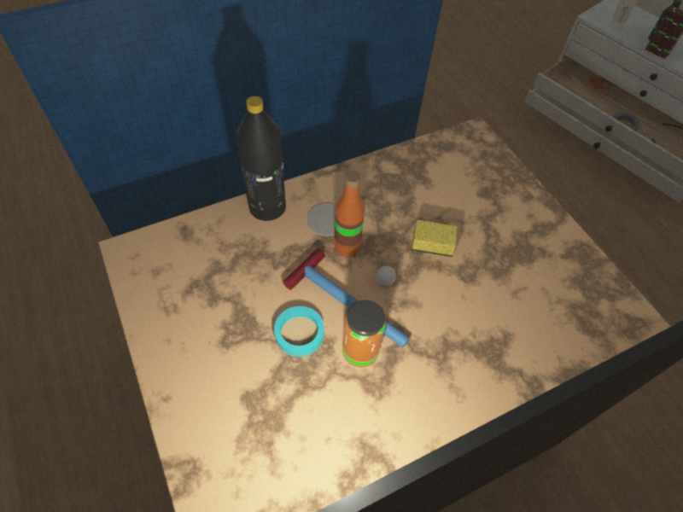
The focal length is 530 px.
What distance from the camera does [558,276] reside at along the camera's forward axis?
1.167m

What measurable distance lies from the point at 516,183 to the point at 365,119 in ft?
1.863

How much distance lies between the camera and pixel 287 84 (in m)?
1.429

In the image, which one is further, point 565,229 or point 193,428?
point 565,229

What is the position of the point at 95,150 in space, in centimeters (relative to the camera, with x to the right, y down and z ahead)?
(-61.9, -26.5, 132.1)

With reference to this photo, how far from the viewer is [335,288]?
43.29 inches

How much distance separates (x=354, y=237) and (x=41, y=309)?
1.391m

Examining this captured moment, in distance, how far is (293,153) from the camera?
64.94 inches

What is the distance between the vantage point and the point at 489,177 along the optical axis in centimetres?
132.8

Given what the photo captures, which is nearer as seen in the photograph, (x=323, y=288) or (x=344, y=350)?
(x=344, y=350)

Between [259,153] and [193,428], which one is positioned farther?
[259,153]

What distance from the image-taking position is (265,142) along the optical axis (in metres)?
1.031

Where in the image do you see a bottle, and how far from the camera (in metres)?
(349, 217), 1.060 metres

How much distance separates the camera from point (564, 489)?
163.3 cm

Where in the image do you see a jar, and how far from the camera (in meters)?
(363, 333), 0.908 meters

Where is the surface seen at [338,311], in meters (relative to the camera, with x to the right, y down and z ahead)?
(-0.006, 0.115, 1.099)

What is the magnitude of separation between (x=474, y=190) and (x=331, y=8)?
57.7 cm

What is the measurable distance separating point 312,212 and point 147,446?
3.230 ft

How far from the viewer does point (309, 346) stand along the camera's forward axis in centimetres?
102.6

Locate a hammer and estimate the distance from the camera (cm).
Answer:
(334, 290), 109.9 cm
